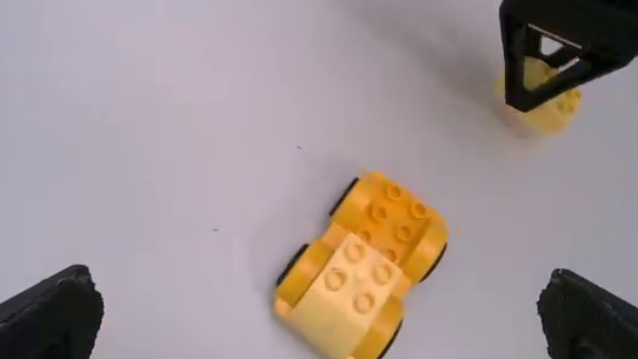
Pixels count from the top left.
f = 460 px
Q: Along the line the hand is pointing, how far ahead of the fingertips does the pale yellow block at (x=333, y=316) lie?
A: Roughly 7.7 cm.
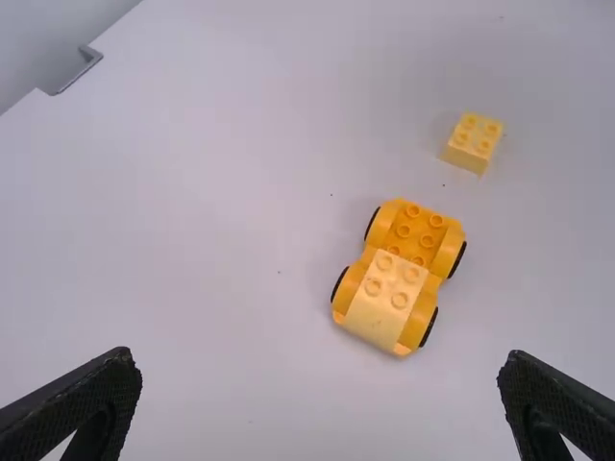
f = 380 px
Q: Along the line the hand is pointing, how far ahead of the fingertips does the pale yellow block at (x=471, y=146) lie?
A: Roughly 20.0 cm.
